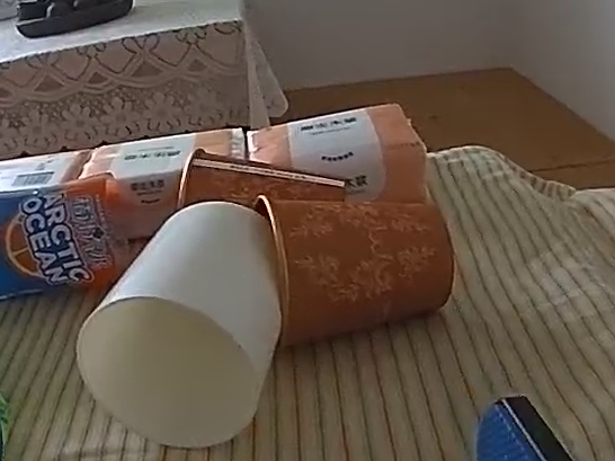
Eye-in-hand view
> Left or right: which way does the orange cup at pixel <355, 268> travel to reach the white paper cup at pixel <179, 345> in this shot?
Left
> If the robot picked up the orange cup at pixel <355, 268>, which way would it have to carry it in the image to reach the white paper cup at pixel <179, 345>, down or up?
Down
> Would the orange cup at pixel <355, 268> be too wide to fit between fingers spread 9.8 centimeters apart? (Y/N)
N
